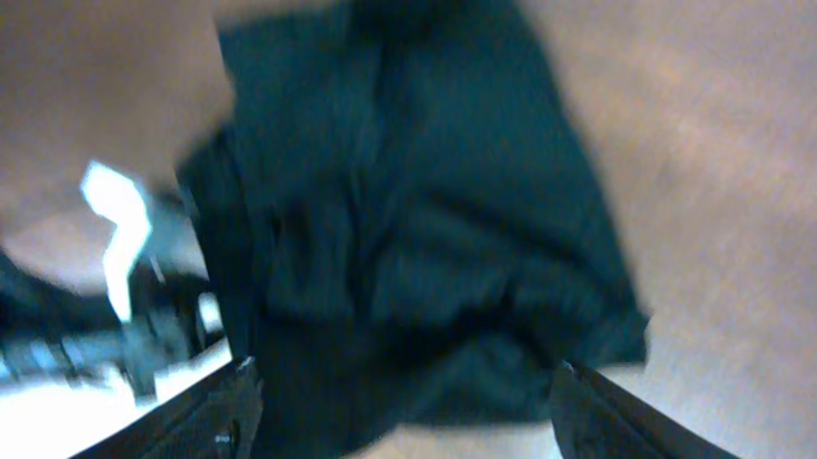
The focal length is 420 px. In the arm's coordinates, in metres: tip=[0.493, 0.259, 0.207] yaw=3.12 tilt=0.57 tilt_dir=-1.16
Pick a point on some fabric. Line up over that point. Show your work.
Fabric: pixel (418, 268)
Where the gripper would land: (482, 301)
Offset right in the image ≈ -0.047 m
Offset up in the image ≈ 0.023 m
Image right, in the arm's axes = (cos(yaw), sin(yaw)) = (cos(3.12), sin(3.12)) = (-1.000, 0.022)
Image up, in the arm's axes = (-sin(yaw), cos(yaw)) = (-0.022, -1.000)
Move = offset right × image right + offset up × image up = -0.047 × (-1.000, 0.022) + 0.023 × (-0.022, -1.000) = (0.046, -0.024) m
Goal = tip + move = (0.493, 0.259) + (0.046, -0.024) = (0.539, 0.235) m
Distance to move = √(0.046² + (-0.024)²) = 0.052 m
Lined up to begin with (within 0.02 m)? 0.052 ≥ 0.02, so no
